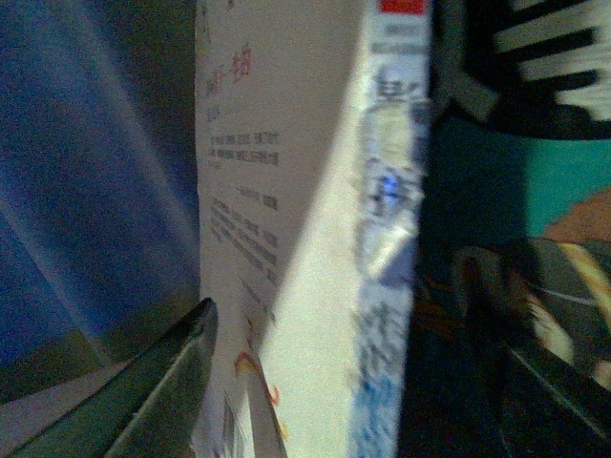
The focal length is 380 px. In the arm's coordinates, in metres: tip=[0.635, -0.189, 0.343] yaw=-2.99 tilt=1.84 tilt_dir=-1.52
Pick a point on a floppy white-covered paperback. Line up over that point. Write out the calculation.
Floppy white-covered paperback: at (287, 191)
Where the gripper would land: (338, 314)
Error right in the image ≈ 0.000 m
Error up in the image ≈ -0.019 m (as if seen from straight overhead; perspective puts the point's pixel above the landing spot)
Image right, in the arm's axes = (cos(yaw), sin(yaw)) = (cos(-2.99), sin(-2.99)) = (-0.989, -0.151)
Image up, in the arm's axes = (-sin(yaw), cos(yaw)) = (0.151, -0.989)
Move = error right · image right + error up · image up = 0.000 · (-0.989, -0.151) + (-0.019) · (0.151, -0.989) = (-0.003, 0.019) m
Goal = tip + move = (0.635, -0.189) + (-0.003, 0.019) = (0.632, -0.170) m
Distance to move = √((-0.003)² + 0.019²) = 0.019 m
Lined up before the move (within 0.02 m)? 0.019 < 0.02, so yes
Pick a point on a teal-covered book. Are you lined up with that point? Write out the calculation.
Teal-covered book: at (563, 182)
Where the gripper would land: (338, 314)
Error right in the image ≈ 0.052 m
Error up in the image ≈ -0.020 m (as if seen from straight overhead; perspective puts the point's pixel above the landing spot)
Image right, in the arm's axes = (cos(yaw), sin(yaw)) = (cos(-2.99), sin(-2.99)) = (-0.989, -0.151)
Image up, in the arm's axes = (-sin(yaw), cos(yaw)) = (0.151, -0.989)
Move = error right · image right + error up · image up = 0.052 · (-0.989, -0.151) + (-0.020) · (0.151, -0.989) = (-0.054, 0.012) m
Goal = tip + move = (0.635, -0.189) + (-0.054, 0.012) = (0.581, -0.177) m
Distance to move = √((-0.054)² + 0.012²) = 0.055 m
Lined up (within 0.02 m)? 0.055 ≥ 0.02, so no
